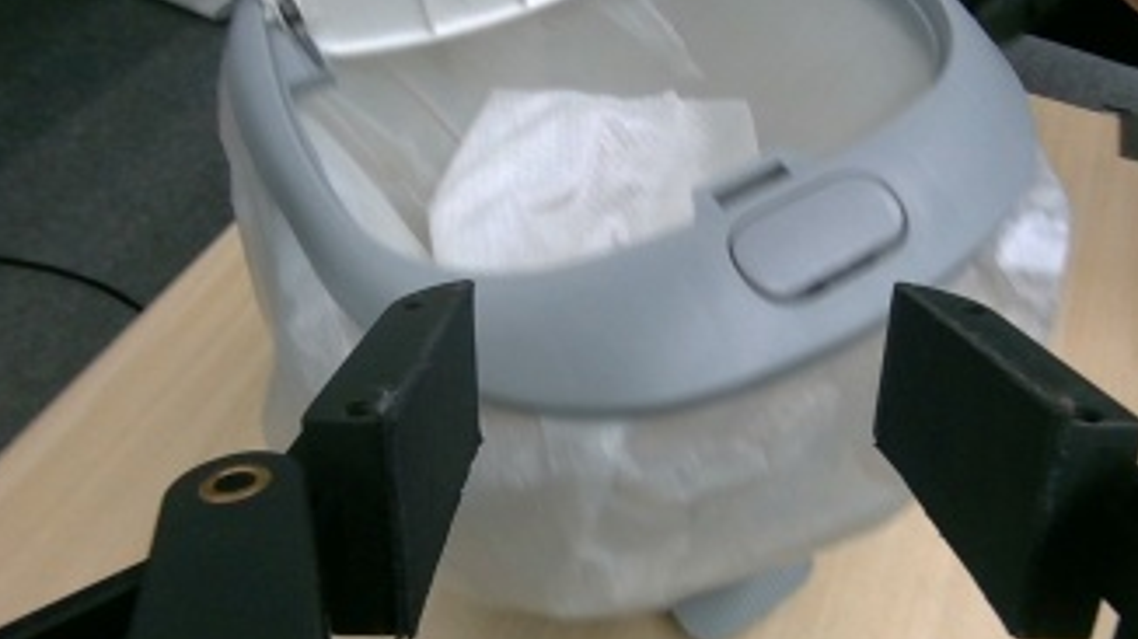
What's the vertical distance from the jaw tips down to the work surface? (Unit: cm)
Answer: 28 centimetres
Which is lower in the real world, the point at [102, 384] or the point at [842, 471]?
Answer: the point at [102, 384]
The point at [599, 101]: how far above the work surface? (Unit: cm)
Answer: 19 centimetres
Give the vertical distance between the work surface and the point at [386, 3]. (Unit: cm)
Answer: 24 centimetres
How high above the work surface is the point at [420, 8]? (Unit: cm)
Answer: 23 centimetres
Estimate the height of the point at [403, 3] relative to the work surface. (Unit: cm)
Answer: 24 centimetres
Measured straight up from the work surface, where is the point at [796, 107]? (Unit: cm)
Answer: 20 centimetres
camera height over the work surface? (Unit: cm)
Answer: 37 centimetres
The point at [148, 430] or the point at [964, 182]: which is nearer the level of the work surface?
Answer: the point at [148, 430]
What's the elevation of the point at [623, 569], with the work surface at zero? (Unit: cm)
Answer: 20 centimetres
